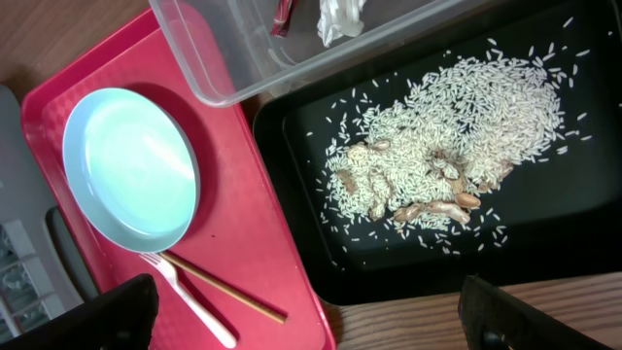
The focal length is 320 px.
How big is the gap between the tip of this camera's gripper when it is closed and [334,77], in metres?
0.188

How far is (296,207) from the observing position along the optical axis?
0.293m

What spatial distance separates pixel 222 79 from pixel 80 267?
368mm

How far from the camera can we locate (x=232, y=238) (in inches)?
13.47

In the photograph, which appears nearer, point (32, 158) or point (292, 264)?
point (292, 264)

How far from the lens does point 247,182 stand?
31.9cm

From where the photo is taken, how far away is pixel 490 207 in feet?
0.831

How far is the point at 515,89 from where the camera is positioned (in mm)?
228

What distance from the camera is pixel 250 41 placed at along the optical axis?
0.904ft

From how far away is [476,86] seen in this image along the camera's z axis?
0.770 ft

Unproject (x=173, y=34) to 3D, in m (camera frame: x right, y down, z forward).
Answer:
(-0.083, -0.086, 0.192)

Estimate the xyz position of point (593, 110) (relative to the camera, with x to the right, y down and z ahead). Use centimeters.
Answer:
(19.8, -4.5, 21.7)

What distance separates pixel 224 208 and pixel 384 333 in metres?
0.208

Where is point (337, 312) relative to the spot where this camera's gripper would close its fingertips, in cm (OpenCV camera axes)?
(3.1, 10.8, 22.9)

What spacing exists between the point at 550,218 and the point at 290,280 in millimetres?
239

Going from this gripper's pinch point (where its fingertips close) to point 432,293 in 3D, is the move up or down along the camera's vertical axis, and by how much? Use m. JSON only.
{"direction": "down", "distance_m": 0.061}

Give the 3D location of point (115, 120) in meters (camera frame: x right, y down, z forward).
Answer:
(-0.214, -0.060, 0.348)

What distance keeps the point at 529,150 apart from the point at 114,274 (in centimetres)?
48.8

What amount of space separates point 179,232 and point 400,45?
28.4 centimetres

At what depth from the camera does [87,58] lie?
329 mm

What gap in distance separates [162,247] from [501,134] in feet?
1.143

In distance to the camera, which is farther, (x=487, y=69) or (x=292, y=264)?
(x=292, y=264)

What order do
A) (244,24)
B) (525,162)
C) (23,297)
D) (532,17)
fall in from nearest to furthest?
(532,17), (525,162), (244,24), (23,297)

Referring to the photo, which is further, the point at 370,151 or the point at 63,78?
the point at 63,78

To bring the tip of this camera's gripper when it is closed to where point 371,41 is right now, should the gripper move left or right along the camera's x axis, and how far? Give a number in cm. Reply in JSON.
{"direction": "right", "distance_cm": 3.2}

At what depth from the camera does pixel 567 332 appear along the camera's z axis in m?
0.061

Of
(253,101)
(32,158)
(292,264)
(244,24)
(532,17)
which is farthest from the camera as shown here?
(32,158)
